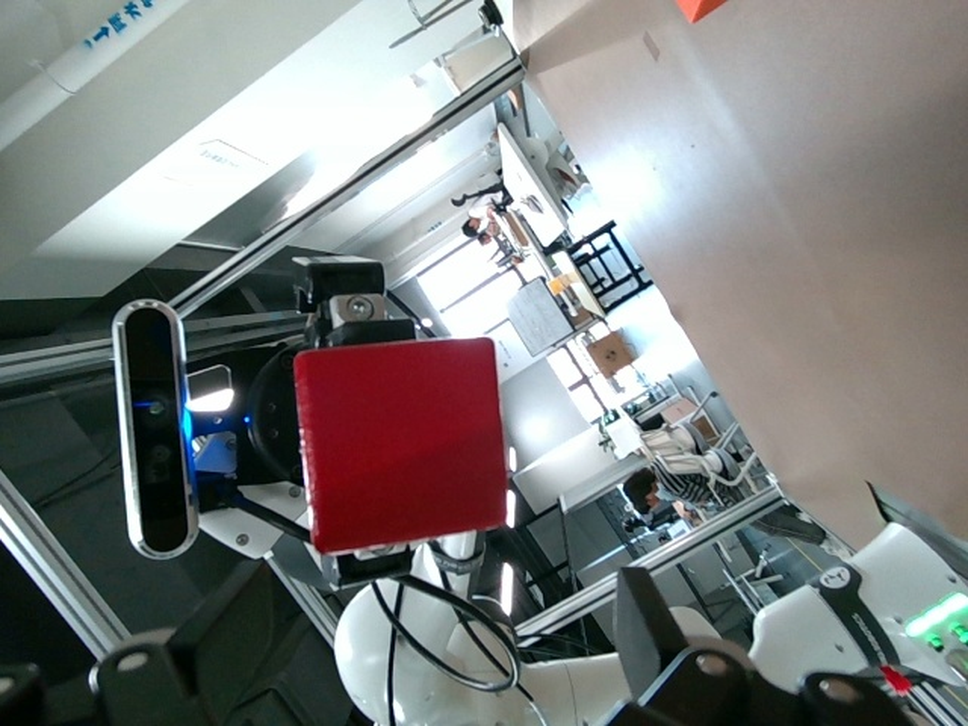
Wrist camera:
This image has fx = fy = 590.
Counting only the direction the gripper points, the red block @ 401,430 is ahead of the jaw tips by 0.03m.
Pointing the fingers straight at the red block @ 401,430 calls for a shift of 0.02m to the left and 0.03m up.
